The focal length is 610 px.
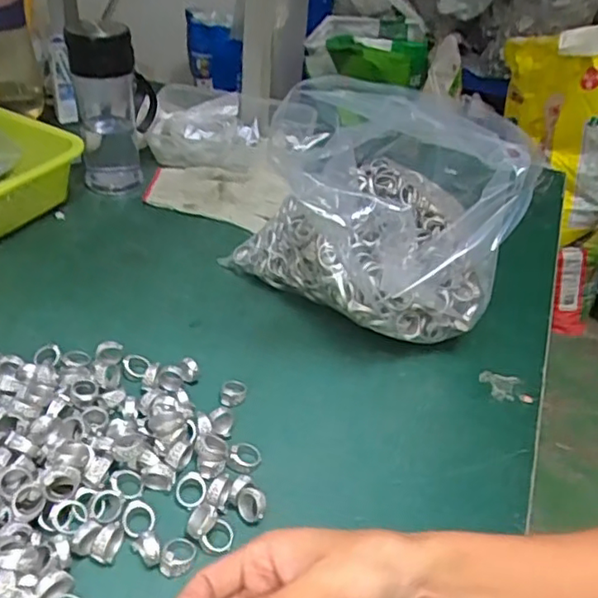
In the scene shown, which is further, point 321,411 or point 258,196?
point 258,196

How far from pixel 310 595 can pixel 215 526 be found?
13.9 centimetres

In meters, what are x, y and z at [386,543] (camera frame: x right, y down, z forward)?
(0.043, 0.120, 0.301)

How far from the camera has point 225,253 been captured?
2.165ft

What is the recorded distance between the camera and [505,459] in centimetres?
46.7

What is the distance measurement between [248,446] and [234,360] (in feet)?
0.311

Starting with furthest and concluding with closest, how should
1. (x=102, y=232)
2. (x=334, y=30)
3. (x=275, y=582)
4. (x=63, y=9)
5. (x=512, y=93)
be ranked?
(x=334, y=30) → (x=512, y=93) → (x=63, y=9) → (x=102, y=232) → (x=275, y=582)

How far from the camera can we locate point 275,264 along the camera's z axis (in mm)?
599

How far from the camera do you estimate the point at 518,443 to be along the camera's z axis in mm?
480

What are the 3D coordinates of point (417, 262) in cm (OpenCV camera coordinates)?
(10.3, -3.2, 53.6)

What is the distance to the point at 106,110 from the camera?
78.9 cm

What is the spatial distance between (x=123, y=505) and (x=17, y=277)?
297 mm

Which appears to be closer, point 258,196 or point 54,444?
point 54,444

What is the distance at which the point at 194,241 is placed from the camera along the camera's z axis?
2.245 ft

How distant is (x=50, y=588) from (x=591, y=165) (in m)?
1.594

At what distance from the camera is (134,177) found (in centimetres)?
77.8

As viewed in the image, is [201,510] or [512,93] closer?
[201,510]

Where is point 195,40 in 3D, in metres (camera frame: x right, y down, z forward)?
(-0.414, -1.034, 2.454)

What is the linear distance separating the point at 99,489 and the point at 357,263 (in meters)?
0.272

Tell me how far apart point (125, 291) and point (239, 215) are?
0.184m

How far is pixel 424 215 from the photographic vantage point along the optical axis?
60.1 centimetres

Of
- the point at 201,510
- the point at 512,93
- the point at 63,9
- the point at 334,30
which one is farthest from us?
the point at 334,30

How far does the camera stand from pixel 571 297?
1812 mm
